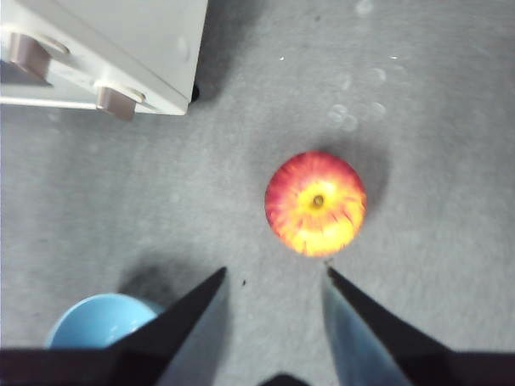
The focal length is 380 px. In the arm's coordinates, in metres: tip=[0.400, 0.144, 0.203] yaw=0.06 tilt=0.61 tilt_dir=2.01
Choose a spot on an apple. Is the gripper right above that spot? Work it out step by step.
Apple: at (316, 203)
Going straight down, the gripper lands at: (333, 277)
Offset right in the picture: about -0.004 m
Offset up in the picture: about 0.049 m
Picture right, in the arm's axes = (cos(yaw), sin(yaw)) = (cos(0.06), sin(0.06)) = (0.998, 0.060)
Picture up, in the arm's axes = (-sin(yaw), cos(yaw)) = (-0.060, 0.998)
Move = offset right * picture right + offset up * picture up = -0.004 * (0.998, 0.060) + 0.049 * (-0.060, 0.998) = (-0.007, 0.049) m
Target = tip + move = (0.400, 0.144) + (-0.007, 0.049) = (0.393, 0.193) m
Length of the move = sqrt((-0.007)^2 + 0.049^2) = 0.049 m
Lined up (within 0.02 m)? 0.049 >= 0.02, so no
